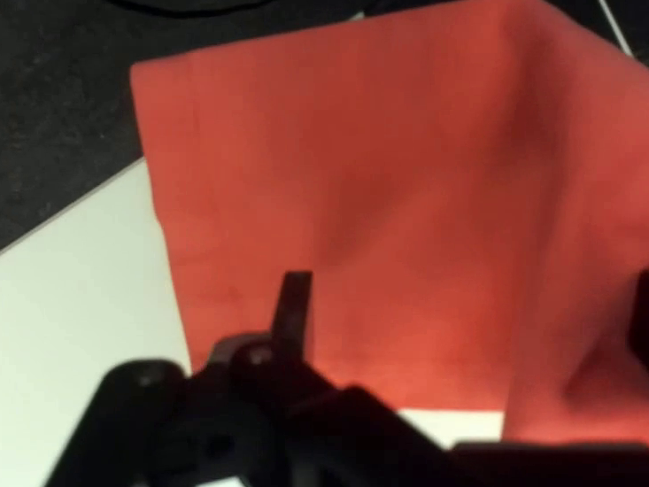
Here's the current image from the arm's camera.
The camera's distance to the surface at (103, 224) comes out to 0.21 m.
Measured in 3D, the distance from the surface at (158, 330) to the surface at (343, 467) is 0.14 m.
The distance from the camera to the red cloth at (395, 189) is 0.17 m.
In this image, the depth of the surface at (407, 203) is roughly 0.17 m.
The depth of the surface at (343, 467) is 0.09 m.
